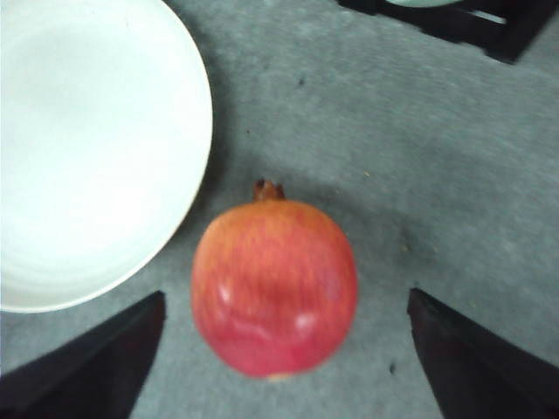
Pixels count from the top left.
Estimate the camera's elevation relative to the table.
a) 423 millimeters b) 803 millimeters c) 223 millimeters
c
